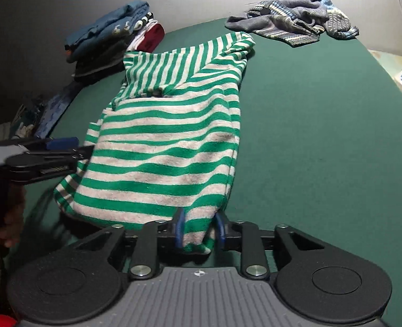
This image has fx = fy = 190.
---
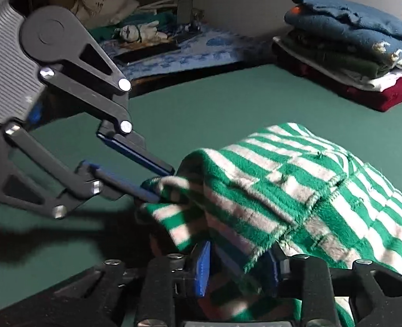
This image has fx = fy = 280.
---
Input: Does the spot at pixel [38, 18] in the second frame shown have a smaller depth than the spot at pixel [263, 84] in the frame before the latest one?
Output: yes
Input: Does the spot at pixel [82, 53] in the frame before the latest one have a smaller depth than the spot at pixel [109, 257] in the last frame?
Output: no
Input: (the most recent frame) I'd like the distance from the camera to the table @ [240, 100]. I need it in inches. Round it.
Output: ~18 inches
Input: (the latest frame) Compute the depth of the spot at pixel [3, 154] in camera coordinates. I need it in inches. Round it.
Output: ~5 inches
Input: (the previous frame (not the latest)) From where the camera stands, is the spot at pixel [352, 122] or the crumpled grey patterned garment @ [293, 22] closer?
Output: the spot at pixel [352, 122]
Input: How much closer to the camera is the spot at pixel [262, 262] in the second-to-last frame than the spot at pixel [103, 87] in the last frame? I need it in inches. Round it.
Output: 4 inches
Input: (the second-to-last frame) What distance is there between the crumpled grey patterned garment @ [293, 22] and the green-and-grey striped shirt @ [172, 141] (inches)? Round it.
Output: ~14 inches
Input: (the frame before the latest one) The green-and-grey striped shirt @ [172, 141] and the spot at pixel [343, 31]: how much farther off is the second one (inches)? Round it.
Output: ~2 inches
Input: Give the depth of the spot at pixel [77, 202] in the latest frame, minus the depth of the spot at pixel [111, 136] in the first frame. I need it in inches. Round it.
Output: -2 inches
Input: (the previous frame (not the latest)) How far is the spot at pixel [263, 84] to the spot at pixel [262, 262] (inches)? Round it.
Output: ~10 inches
